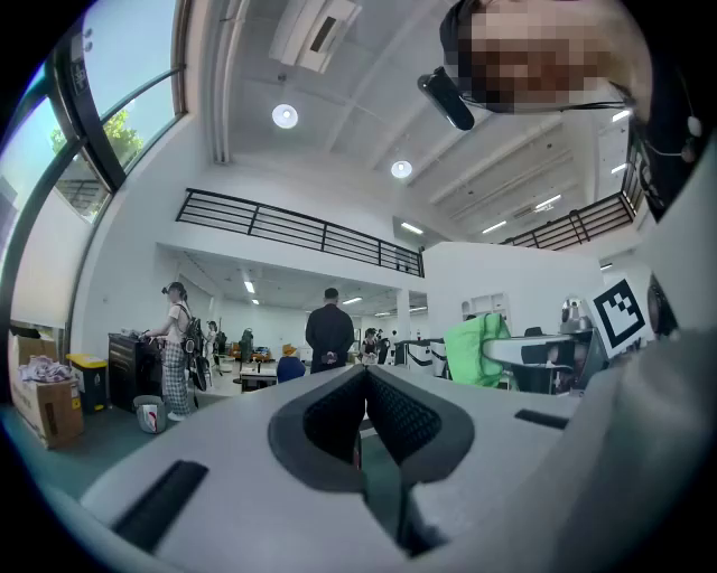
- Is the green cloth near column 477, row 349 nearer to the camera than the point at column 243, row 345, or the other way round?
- The green cloth near column 477, row 349
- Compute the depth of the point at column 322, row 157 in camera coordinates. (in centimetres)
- 382.0 cm
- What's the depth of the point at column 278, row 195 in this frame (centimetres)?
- 326.2 cm
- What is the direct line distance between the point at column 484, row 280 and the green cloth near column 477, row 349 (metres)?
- 3.944 m
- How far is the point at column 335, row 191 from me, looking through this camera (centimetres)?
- 405.6 cm
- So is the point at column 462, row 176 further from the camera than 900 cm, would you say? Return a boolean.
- False
